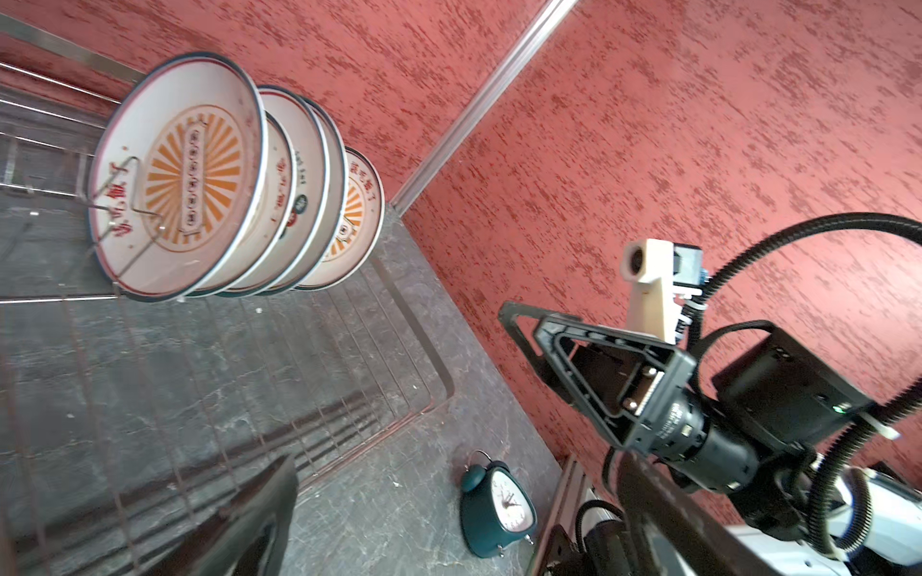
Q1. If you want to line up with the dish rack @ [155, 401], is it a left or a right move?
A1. left

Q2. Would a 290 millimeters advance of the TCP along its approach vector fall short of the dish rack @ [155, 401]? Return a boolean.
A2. false

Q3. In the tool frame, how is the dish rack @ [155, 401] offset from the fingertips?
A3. 243 millimeters to the left, 108 millimeters down, 137 millimeters forward

